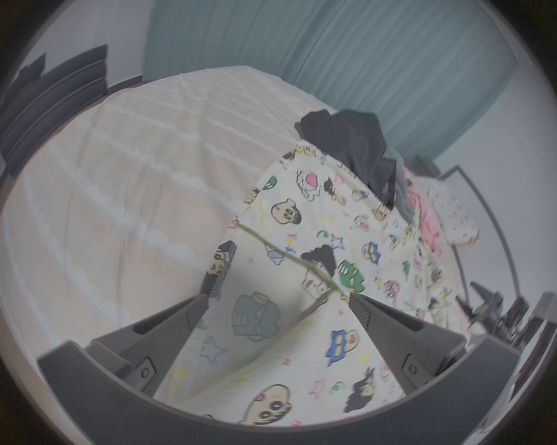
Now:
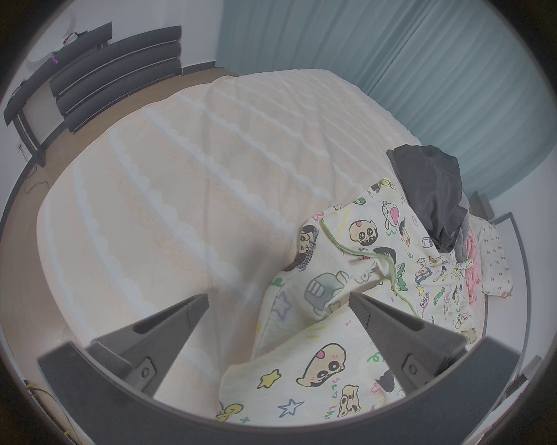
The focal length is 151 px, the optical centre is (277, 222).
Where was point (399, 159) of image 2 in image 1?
[306, 129]
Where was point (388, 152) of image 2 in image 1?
[296, 125]
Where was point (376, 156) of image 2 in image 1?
[277, 130]
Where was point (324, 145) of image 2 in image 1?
[201, 129]
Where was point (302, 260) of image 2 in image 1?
moved
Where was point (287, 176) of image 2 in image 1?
[143, 169]
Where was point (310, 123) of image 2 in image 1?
[192, 112]
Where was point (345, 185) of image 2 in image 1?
[217, 163]
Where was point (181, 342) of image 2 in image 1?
on the gripper
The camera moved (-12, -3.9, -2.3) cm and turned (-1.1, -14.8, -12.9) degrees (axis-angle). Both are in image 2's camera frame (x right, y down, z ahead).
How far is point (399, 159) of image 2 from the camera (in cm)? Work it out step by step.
Match in image 1: (306, 129)
Lens distortion: too large to triangulate
Depth: about 30.9 cm
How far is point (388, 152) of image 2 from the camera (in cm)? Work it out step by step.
Match in image 1: (296, 125)
Lens distortion: too large to triangulate
Depth: about 34.5 cm
